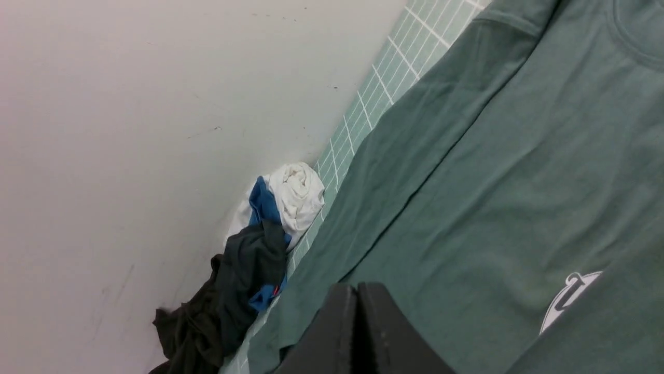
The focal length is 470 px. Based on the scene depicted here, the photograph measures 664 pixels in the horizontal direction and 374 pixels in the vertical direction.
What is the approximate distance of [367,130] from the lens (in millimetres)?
656

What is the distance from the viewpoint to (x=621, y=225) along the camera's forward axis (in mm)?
243

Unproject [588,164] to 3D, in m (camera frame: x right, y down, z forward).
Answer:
(0.145, -0.018, 0.278)

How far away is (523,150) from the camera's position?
1.100 feet

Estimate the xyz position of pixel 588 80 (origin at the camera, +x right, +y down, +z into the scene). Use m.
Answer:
(0.158, -0.073, 0.302)

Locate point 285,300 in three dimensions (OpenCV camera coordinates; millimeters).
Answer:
(-81, 150, 673)

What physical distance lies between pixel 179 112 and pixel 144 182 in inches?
6.00

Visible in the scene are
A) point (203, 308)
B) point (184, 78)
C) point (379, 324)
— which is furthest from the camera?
point (203, 308)

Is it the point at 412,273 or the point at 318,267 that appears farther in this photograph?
the point at 318,267

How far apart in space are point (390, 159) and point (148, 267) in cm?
63.6

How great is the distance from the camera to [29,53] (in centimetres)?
67.0

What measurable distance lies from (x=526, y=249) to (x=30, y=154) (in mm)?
774

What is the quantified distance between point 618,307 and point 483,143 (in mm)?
183

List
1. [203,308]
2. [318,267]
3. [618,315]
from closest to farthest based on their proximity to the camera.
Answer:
1. [618,315]
2. [318,267]
3. [203,308]

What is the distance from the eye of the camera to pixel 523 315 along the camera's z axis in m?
0.280

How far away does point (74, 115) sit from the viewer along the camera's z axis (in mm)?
736

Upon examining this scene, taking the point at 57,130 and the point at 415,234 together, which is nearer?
the point at 415,234

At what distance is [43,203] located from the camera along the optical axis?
81.3 centimetres

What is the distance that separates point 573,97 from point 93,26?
2.102ft

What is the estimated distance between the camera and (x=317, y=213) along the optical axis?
2.339ft

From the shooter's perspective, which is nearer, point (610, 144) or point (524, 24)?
point (610, 144)

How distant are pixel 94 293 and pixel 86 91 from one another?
1.441 ft

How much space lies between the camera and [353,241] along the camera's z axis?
21.16 inches
